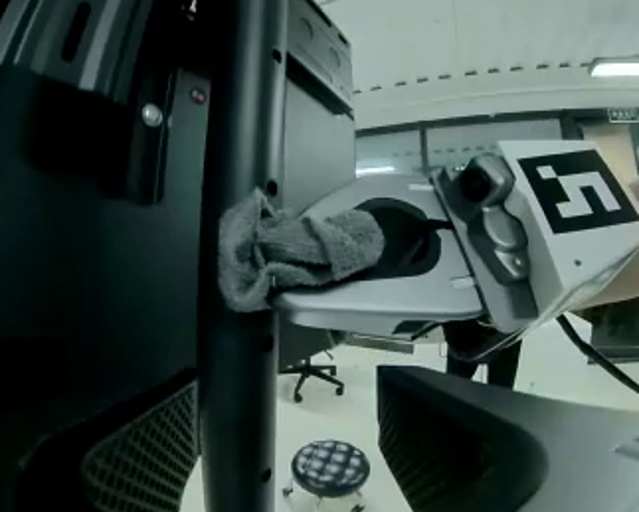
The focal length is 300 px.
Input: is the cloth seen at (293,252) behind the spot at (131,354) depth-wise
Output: No
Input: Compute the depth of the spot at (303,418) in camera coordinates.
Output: Around 1.956 m
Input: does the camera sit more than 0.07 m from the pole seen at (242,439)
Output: Yes
